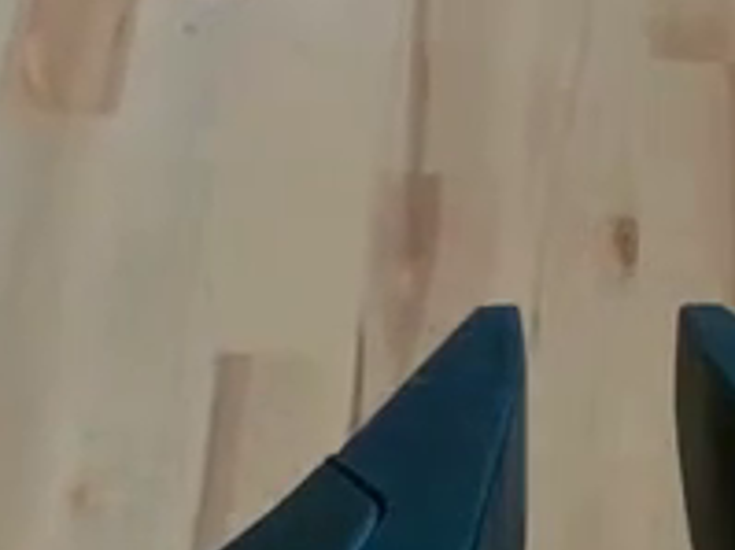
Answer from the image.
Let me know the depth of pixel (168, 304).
Close to 39.2 cm.

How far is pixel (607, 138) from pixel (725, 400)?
It comes to 32.0 cm.

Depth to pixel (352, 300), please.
Somewhere near 38.8 cm.

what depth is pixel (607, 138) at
39.8 cm or so.

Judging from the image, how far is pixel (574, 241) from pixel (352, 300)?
7.4 cm or so.

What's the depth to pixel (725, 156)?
Around 39.3 cm.

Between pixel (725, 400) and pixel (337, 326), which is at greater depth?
Pixel (337, 326) is the more distant one.

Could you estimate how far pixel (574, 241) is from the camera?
The camera is 38.8 cm from pixel (574, 241).

